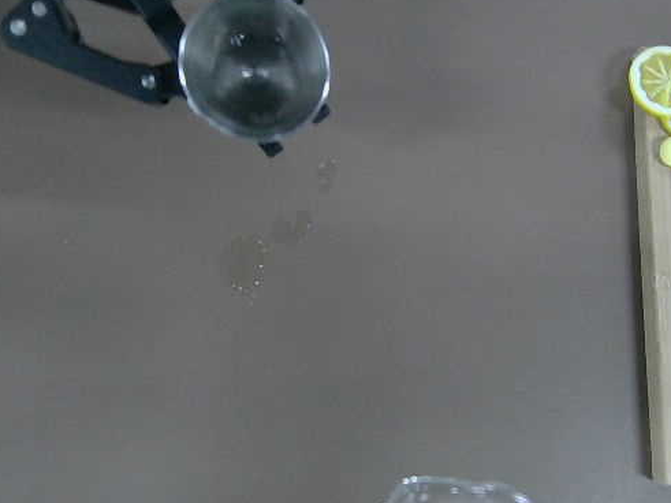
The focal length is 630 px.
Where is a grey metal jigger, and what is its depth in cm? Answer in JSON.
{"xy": [252, 51], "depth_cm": 22.2}
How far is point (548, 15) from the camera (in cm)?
50.3
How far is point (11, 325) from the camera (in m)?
0.40
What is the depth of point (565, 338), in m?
0.46
